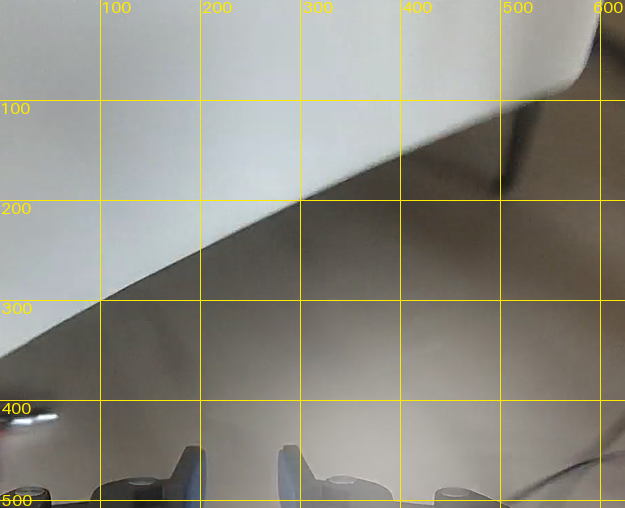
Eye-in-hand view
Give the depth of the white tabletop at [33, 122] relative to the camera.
145 millimetres
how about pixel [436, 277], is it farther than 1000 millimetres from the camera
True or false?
False
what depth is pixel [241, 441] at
470 millimetres
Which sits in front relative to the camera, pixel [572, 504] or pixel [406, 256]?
Pixel [572, 504]
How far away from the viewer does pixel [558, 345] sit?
544 millimetres
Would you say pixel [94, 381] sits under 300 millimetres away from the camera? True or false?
False
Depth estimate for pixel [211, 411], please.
489 millimetres
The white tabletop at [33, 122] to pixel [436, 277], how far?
516 millimetres
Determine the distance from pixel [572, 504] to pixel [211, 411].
389 millimetres
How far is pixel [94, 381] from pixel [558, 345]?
528 millimetres
